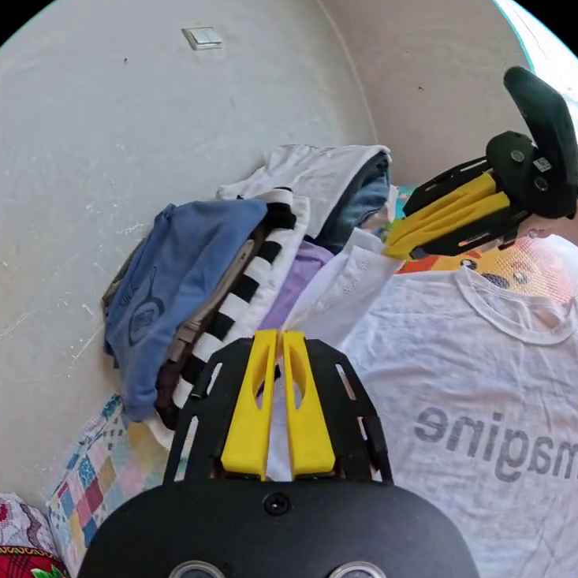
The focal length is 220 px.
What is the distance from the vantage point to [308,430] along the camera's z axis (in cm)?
6.3

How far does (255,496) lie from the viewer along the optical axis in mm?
39

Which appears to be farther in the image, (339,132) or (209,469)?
(339,132)

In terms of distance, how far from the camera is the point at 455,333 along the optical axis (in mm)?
239

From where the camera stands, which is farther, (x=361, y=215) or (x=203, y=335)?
(x=361, y=215)

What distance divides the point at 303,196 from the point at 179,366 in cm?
31.5

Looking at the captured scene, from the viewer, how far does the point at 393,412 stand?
201mm

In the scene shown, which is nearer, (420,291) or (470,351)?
(470,351)

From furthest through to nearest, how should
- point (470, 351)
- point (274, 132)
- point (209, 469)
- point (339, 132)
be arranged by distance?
point (339, 132) > point (274, 132) > point (470, 351) > point (209, 469)

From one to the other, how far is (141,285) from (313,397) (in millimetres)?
362

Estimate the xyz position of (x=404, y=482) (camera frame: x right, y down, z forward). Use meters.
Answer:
(0.115, 0.178, 0.141)

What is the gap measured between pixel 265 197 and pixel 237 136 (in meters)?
0.35

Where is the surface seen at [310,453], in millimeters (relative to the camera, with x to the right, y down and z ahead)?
(7, 50, 56)

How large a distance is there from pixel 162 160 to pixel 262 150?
0.985ft

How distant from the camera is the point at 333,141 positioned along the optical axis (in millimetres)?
838

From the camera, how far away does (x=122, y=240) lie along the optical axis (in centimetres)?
38.0

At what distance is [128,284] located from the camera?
36.3 centimetres

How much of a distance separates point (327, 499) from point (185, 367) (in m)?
0.24

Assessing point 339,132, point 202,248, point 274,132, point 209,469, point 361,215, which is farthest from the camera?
point 339,132

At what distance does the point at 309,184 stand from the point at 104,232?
0.41 meters

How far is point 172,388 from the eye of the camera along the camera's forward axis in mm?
230

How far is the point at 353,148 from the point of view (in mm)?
446

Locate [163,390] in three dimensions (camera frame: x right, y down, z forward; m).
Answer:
(-0.156, 0.120, 0.227)
